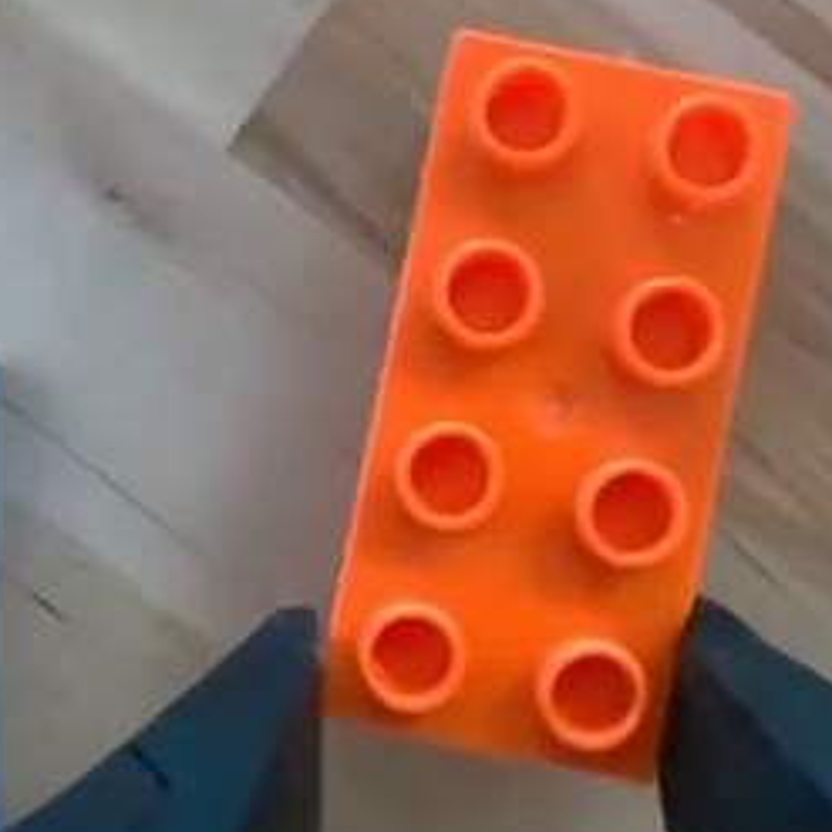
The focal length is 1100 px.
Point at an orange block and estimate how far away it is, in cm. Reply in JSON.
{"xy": [608, 160], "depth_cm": 9.4}
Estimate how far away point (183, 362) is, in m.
0.12
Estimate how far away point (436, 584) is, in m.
0.10
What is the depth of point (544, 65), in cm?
9.2
